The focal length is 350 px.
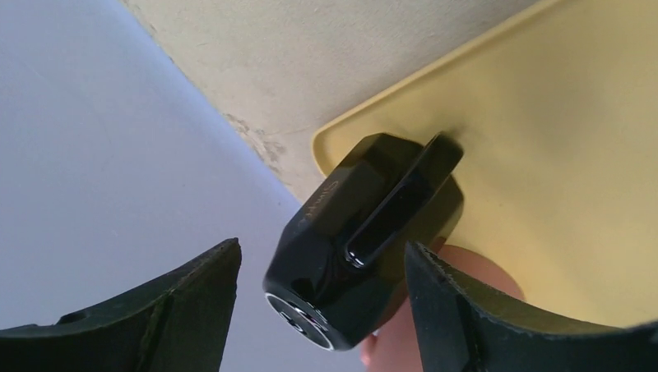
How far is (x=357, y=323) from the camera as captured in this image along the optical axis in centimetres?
16.4

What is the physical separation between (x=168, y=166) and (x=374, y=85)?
0.246m

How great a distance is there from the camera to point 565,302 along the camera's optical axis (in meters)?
0.212

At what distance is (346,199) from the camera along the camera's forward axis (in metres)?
0.178

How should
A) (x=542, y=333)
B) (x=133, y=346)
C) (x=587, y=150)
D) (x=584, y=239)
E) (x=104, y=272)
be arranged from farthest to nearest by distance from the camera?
(x=104, y=272), (x=584, y=239), (x=587, y=150), (x=133, y=346), (x=542, y=333)

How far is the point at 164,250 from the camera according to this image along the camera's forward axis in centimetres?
34.0

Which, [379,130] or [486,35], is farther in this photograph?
[379,130]

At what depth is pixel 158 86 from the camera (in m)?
0.365

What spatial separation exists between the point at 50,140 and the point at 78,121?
27 millimetres

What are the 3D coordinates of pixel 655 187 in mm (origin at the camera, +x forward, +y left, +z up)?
(135, -130, -1)

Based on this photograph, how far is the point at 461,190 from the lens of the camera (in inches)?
8.07

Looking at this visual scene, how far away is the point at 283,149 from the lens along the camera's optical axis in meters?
0.318

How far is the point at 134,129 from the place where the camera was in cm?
34.9

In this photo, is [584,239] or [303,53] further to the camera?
[303,53]

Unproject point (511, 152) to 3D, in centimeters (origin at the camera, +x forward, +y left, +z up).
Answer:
(16.7, -8.8, 1.6)

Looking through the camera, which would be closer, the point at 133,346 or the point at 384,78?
the point at 133,346

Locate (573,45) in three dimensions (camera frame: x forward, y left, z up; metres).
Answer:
(0.122, -0.087, 0.050)

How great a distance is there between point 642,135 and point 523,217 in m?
0.073

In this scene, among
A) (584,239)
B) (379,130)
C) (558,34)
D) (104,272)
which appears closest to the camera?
(558,34)

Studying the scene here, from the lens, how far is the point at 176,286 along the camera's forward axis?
9.5cm

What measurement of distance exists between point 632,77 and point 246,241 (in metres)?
0.338

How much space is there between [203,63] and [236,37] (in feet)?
0.229
